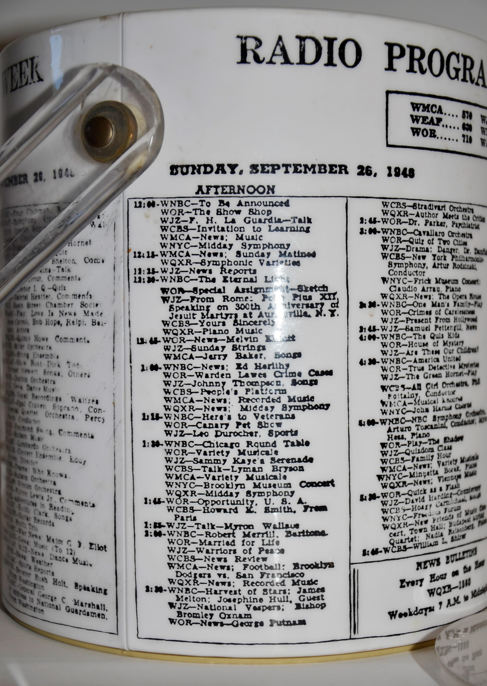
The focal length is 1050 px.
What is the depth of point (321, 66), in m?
0.299
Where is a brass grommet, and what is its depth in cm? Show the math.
Location: (108, 130)
Edges: (95, 159), (121, 102)
Span in pixels = √((121 - 95)² + (159 - 102)²) = 63 px
Physical span ≈ 1.8 cm
Distance = focal length · physical span / span in pixels = 1050 · 1.8 / 63 = 30.0 cm
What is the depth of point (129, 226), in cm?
30.4
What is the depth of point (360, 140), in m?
0.303
